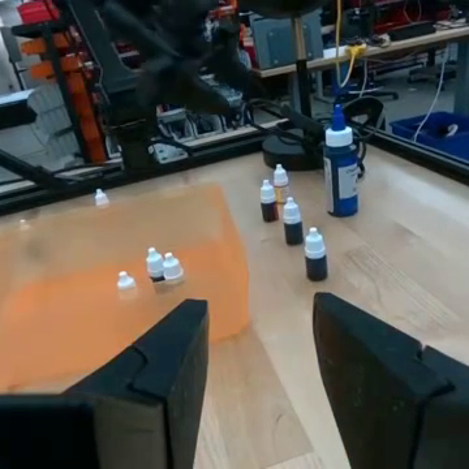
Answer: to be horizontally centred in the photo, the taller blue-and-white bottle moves left.
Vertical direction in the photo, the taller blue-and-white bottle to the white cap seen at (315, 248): down.
